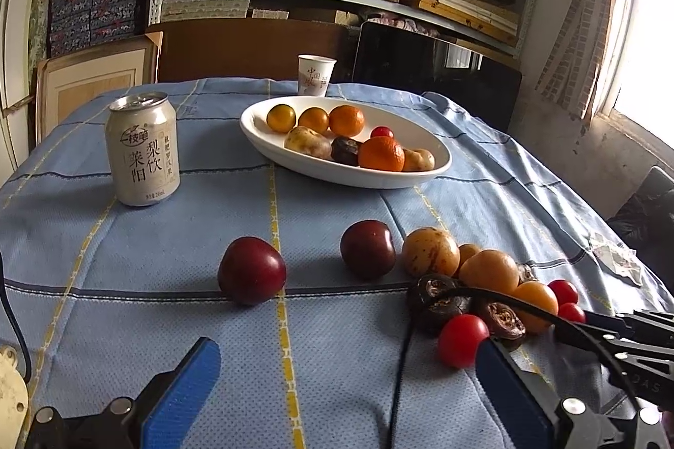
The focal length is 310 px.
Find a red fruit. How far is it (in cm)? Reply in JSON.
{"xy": [251, 268], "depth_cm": 16.7}
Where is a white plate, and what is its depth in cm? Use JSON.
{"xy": [415, 138], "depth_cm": 41.9}
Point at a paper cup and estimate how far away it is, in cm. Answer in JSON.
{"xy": [313, 68], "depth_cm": 50.5}
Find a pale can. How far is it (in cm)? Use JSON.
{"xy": [141, 126], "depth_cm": 18.7}
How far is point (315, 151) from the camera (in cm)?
27.8
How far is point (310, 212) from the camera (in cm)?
26.7
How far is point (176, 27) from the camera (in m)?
0.92
